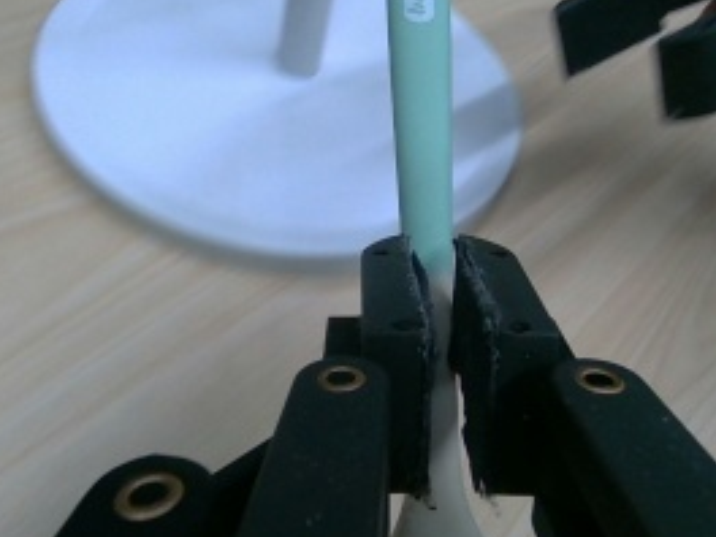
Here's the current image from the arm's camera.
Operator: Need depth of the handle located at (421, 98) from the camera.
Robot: 11.1 centimeters
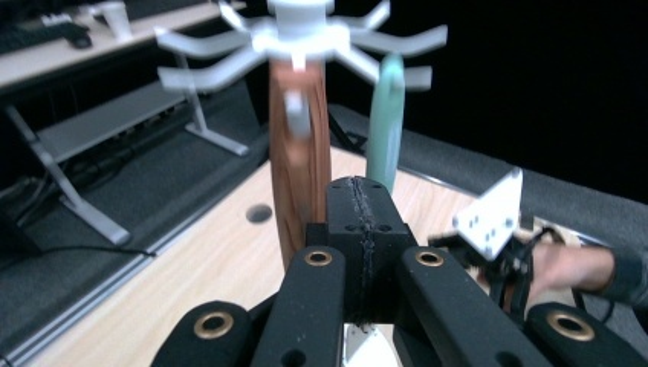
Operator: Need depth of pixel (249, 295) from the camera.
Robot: 50.0 centimeters
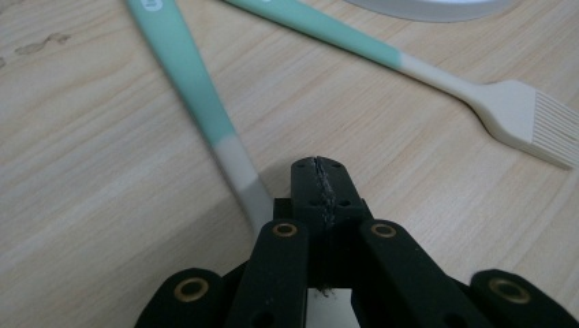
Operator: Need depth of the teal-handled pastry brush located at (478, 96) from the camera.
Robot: 13.6 centimeters
